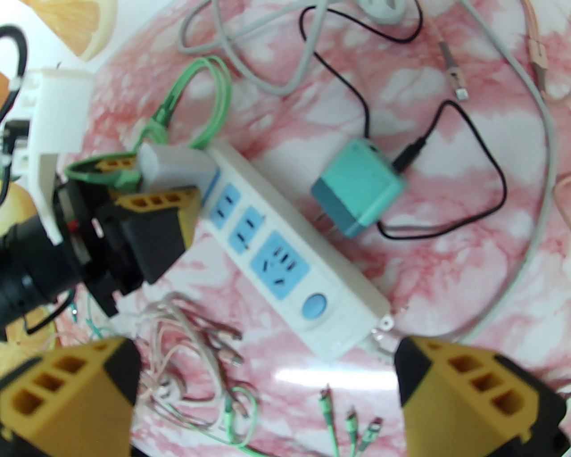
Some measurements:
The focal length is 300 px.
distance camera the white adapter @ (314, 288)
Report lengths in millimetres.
173mm
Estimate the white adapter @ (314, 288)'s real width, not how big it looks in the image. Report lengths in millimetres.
54mm
